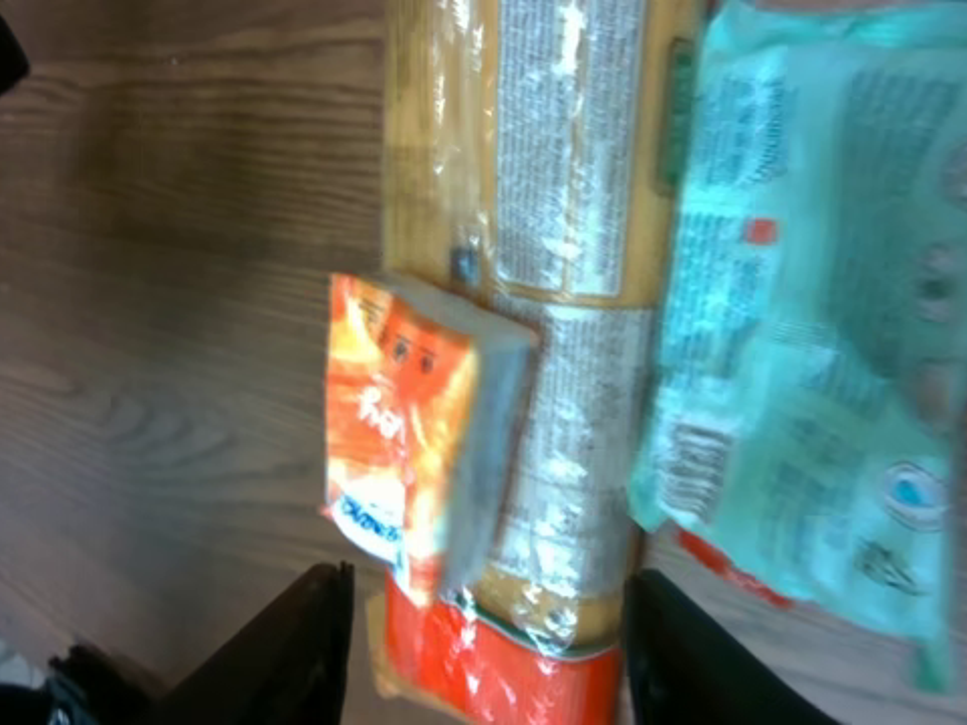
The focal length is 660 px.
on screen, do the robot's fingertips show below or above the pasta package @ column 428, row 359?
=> Below.
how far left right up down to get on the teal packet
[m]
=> Right by 0.07 m, up by 0.06 m.
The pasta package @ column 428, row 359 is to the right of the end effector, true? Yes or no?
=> No.
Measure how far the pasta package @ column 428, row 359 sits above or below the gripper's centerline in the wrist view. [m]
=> Up by 0.01 m.
